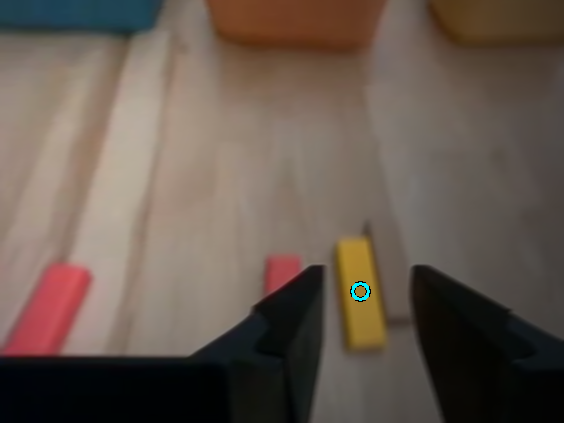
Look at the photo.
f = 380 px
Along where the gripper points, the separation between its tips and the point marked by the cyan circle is 12.1 cm.
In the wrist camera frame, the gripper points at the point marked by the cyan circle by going down.
